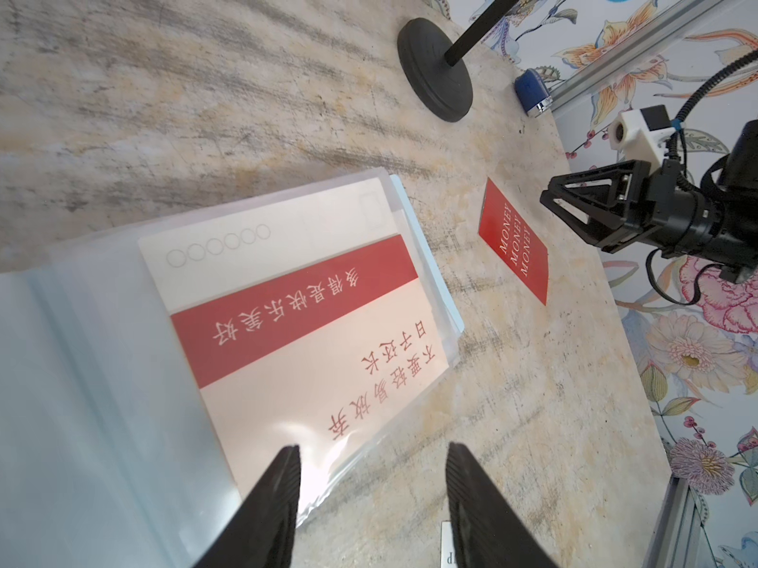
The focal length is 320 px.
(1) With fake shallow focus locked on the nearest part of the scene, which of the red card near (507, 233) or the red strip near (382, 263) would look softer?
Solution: The red card
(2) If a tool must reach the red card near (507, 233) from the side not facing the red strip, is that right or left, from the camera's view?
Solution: Right
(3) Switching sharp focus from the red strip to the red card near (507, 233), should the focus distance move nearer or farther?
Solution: Farther
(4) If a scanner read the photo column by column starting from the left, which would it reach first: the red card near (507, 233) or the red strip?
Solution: The red strip
